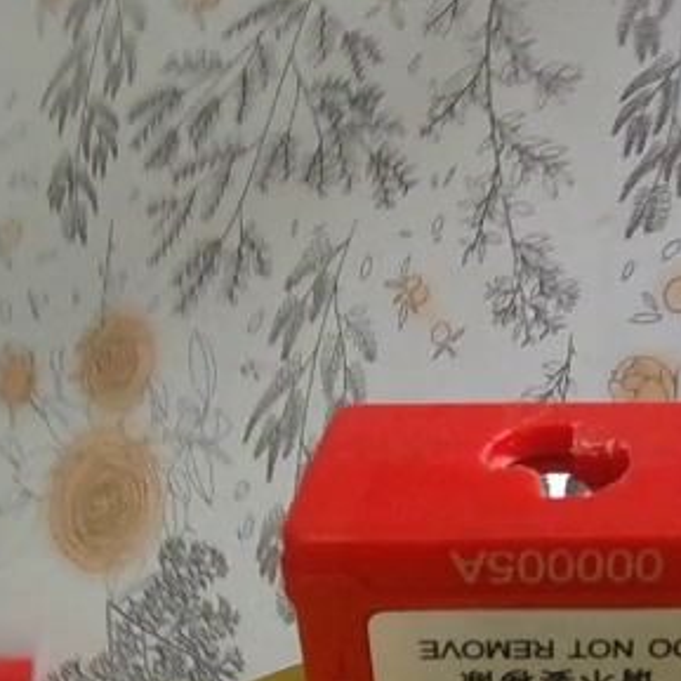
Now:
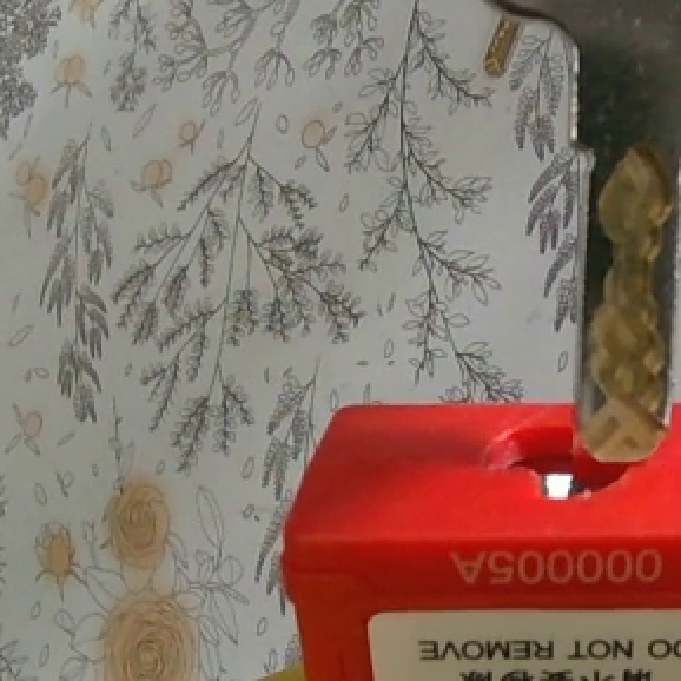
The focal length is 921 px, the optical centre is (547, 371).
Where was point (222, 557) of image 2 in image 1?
[209, 410]
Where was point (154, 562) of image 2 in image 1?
[129, 403]
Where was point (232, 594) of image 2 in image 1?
[213, 451]
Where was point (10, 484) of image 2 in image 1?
out of view
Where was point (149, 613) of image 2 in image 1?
[113, 457]
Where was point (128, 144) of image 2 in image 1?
out of view
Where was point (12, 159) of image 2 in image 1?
out of view
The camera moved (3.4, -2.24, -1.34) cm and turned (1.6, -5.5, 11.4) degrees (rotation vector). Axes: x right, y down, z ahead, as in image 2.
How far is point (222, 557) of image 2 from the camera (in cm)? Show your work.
Match in image 1: (209, 410)
Lens distortion: small
Corrected for the turn = (209, 410) rotated by (-1.6, 5.5, -11.4) degrees = (321, 490)
Shift in x = 321 - 222 = 99 px
Pixels from centre = 321 - 547 = -226 px
Depth = (focal length * move right - pixels from centre * move ahead) / shift = (921 * 3.4 - (-226) * (-1.34)) / 99 = (3131.4 - 302.84) / 99 = 2828.56 / 99 = 28.6 cm
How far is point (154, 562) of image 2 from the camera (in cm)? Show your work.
Match in image 1: (129, 403)
Lens distortion: small
Corrected for the turn = (129, 403) rotated by (-1.6, 5.5, -11.4) degrees = (246, 498)
Shift in x = 246 - 154 = 92 px
Pixels from centre = 246 - 547 = -301 px
Depth = (focal length * move right - pixels from centre * move ahead) / shift = (921 * 3.4 - (-301) * (-1.34)) / 92 = (3131.4 - 403.34) / 92 = 2728.06 / 92 = 29.7 cm
